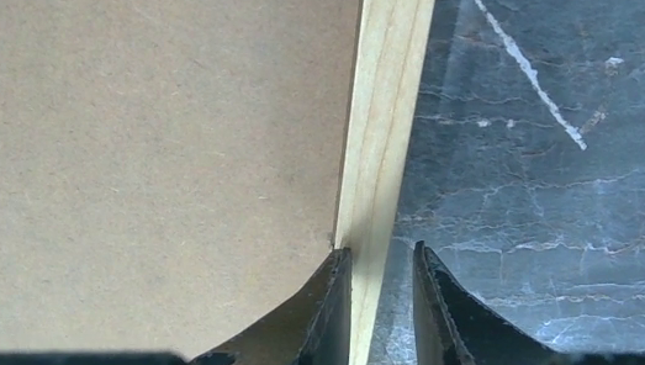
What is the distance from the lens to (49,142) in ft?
0.539

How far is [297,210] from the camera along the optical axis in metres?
0.158

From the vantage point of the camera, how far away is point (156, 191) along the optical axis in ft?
0.541

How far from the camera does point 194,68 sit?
0.142 m

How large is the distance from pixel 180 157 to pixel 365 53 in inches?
2.48

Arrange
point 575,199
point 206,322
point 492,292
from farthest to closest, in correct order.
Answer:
point 206,322 → point 492,292 → point 575,199

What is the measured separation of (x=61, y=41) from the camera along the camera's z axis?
0.147 m

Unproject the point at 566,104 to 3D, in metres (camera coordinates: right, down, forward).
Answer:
(0.063, -0.020, 0.131)

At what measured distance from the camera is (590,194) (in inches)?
5.54

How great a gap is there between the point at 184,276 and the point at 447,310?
4.35 inches

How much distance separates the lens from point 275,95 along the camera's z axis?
0.141 meters

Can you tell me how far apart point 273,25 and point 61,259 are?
113 mm

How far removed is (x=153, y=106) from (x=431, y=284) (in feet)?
0.293

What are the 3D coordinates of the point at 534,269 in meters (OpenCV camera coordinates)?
(0.065, 0.027, 0.157)

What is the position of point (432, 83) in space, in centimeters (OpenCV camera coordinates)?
(2.9, -2.6, 13.6)

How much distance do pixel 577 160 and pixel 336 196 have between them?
0.068m

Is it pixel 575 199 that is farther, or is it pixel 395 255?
pixel 395 255

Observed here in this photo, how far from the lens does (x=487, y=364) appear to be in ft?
0.221

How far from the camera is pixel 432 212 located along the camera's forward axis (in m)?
0.155

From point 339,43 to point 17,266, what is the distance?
140 millimetres

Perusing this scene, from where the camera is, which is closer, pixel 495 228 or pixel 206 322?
pixel 495 228

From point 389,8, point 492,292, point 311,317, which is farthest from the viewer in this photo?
point 492,292

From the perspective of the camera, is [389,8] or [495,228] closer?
[389,8]
